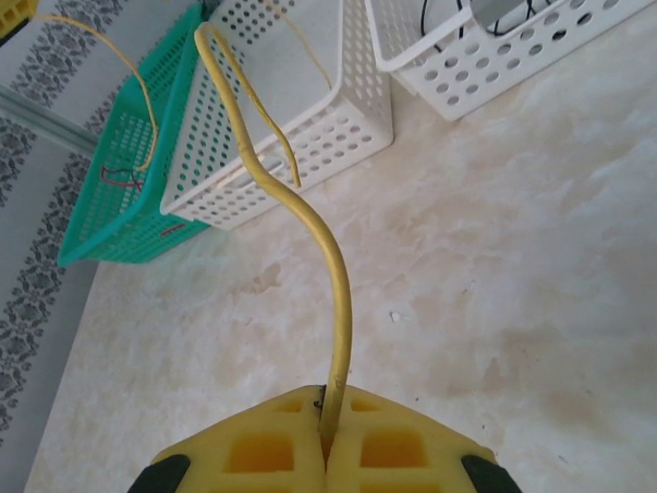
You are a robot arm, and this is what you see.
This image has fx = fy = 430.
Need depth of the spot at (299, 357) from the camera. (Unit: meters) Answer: 0.346 m
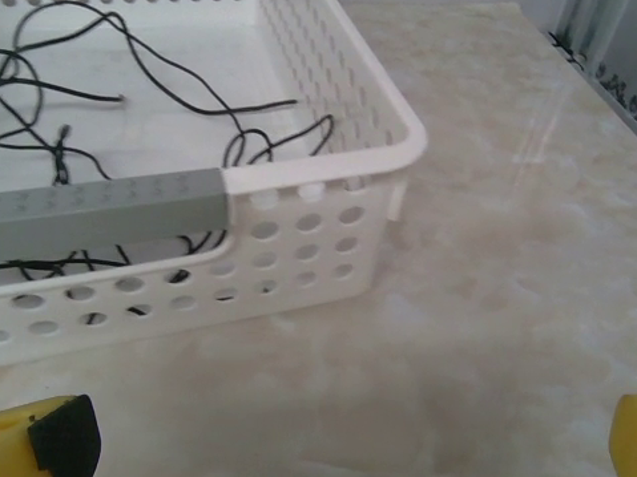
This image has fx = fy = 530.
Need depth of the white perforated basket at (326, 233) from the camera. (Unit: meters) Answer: 0.173 m
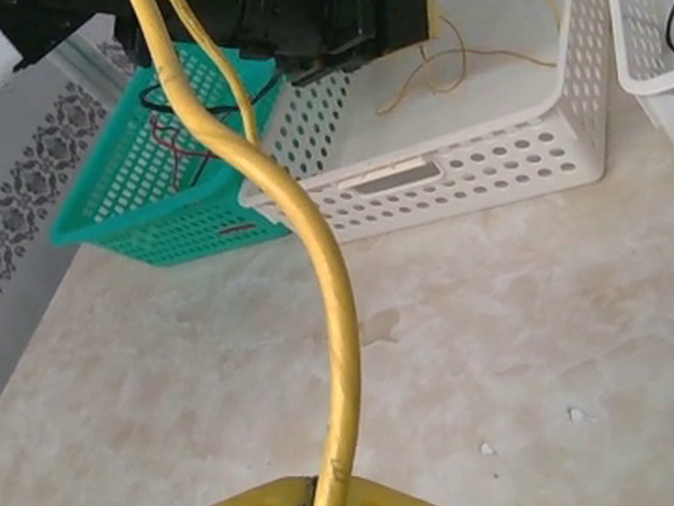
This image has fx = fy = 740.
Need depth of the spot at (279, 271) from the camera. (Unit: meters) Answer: 0.610 m
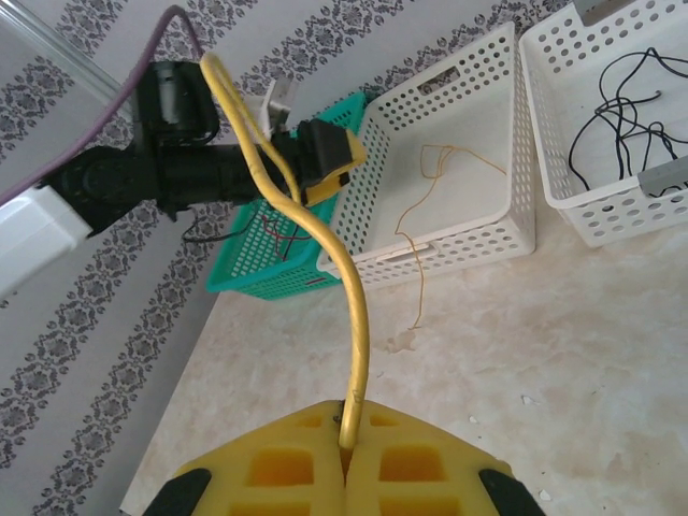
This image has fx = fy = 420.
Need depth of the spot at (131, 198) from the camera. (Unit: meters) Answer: 0.347 m
